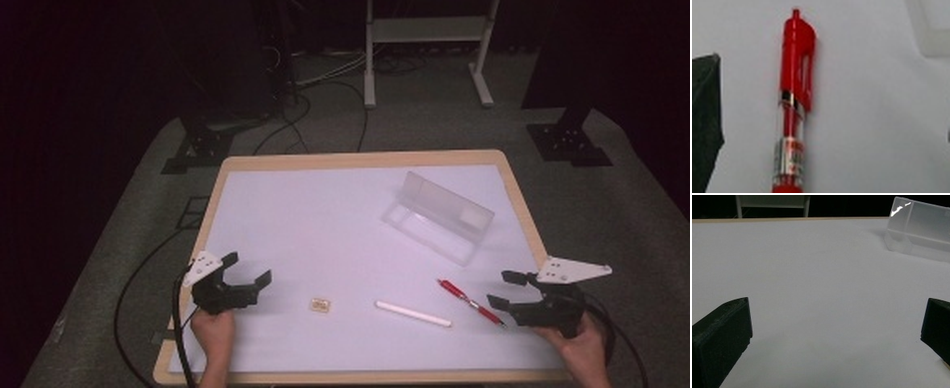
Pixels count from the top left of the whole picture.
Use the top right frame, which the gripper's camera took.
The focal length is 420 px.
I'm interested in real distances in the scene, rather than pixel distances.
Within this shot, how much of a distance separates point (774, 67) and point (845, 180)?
0.211 ft

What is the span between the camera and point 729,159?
0.175 meters

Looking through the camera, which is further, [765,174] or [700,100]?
[765,174]

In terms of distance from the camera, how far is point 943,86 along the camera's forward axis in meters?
0.194

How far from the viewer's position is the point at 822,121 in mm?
185

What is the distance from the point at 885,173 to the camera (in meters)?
0.172

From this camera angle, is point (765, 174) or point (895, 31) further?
point (895, 31)

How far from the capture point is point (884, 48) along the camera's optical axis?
0.678 feet

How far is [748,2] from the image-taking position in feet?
0.737

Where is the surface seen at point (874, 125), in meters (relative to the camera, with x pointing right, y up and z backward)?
(0.023, -0.012, -0.184)

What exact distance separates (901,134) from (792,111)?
1.86 inches

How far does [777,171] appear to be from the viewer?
0.164 metres

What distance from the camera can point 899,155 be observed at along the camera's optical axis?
0.177 meters

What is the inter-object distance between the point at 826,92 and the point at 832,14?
0.163ft

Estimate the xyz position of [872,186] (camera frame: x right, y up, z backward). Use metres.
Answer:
(0.020, -0.035, -0.169)

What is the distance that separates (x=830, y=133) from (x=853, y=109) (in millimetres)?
15

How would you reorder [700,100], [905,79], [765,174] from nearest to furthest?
[700,100], [765,174], [905,79]
